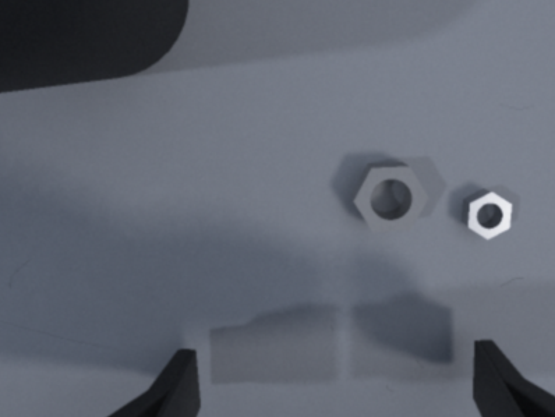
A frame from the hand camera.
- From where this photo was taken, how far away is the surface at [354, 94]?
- about 5.1 inches
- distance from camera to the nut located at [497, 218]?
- about 5.1 inches
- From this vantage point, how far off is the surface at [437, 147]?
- about 5.1 inches
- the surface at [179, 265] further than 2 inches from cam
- yes
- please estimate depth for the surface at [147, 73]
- about 5.2 inches
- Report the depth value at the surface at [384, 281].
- about 5.6 inches
